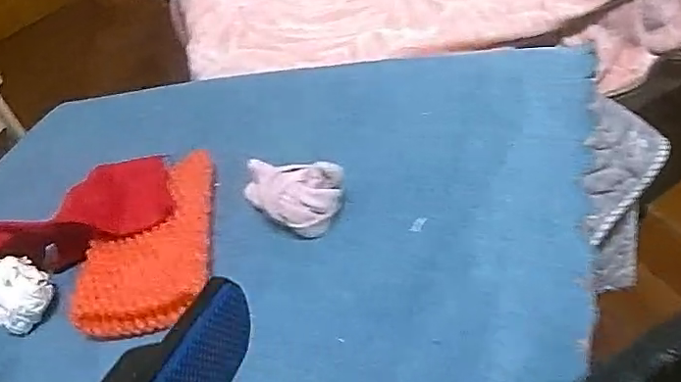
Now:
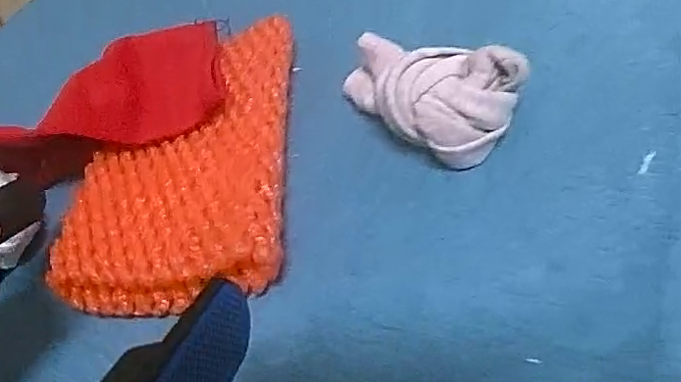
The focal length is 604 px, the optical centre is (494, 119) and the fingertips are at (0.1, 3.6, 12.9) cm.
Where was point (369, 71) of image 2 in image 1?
[257, 182]
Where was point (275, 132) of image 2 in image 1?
[203, 223]
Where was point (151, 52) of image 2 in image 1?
[122, 175]
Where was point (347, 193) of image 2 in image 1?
[246, 257]
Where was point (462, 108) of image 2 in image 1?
[304, 201]
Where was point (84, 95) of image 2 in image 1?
[80, 201]
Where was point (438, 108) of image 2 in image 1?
[290, 202]
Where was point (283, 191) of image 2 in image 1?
[209, 257]
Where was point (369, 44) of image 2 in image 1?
[254, 165]
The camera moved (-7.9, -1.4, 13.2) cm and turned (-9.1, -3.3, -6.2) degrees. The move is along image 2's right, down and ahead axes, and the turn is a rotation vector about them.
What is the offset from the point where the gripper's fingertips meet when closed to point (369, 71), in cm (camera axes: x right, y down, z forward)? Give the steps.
Match in image 1: (257, 182)
Lens distortion: too large to triangulate
Estimated depth ≈ 23.6 cm
Right of the camera = (x - centre x) × depth / focal length = (369 - 494) × 23.6 / 604 = -4.9 cm
Down from the camera = (y - centre y) × depth / focal length = (71 - 119) × 23.6 / 604 = -1.9 cm
From the fingertips = (right, down, depth) - fingertips = (-4.9, -1.9, 23.6) - (0.1, 3.6, 12.9) = (-5.0, -5.5, 10.7) cm
If I closed now, would that point be between the fingertips? no
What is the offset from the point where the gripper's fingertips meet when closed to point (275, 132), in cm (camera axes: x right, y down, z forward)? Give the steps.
Match in image 1: (203, 223)
Lens distortion: too large to triangulate
Estimated depth ≈ 22.5 cm
Right of the camera ≈ -8.6 cm
Down from the camera ≈ 0.5 cm
From the fingertips = (right, down, depth) - fingertips = (-8.6, 0.5, 22.5) - (0.1, 3.6, 12.9) = (-8.7, -3.1, 9.6) cm
If I closed now, would that point be between the fingertips? no
